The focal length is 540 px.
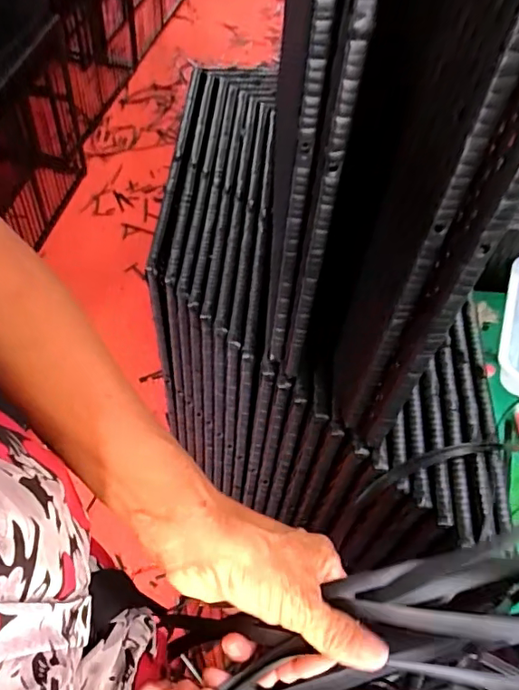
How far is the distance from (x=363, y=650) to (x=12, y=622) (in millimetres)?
172

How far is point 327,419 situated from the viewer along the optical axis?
740 mm

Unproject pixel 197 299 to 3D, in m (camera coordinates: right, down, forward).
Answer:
(-0.110, -0.059, 0.865)

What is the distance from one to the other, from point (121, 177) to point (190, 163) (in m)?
1.096

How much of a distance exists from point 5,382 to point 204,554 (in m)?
0.147

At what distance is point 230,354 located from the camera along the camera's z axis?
824mm

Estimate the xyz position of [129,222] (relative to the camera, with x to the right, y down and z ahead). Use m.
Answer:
(-0.498, -0.416, 2.018)

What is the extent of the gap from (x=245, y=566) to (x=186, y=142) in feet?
3.286

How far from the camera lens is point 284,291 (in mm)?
674

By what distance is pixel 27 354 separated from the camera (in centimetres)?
28.3

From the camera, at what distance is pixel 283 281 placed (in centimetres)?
66.5

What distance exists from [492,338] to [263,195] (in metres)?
0.465

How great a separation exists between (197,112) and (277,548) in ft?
3.573

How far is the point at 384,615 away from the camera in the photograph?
0.266 m

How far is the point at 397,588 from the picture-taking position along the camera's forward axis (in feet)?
0.929

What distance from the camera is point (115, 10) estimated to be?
8.396ft

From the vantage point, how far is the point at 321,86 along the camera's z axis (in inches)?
19.62

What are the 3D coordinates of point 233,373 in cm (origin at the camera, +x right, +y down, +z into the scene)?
(-5.3, 5.6, 85.4)
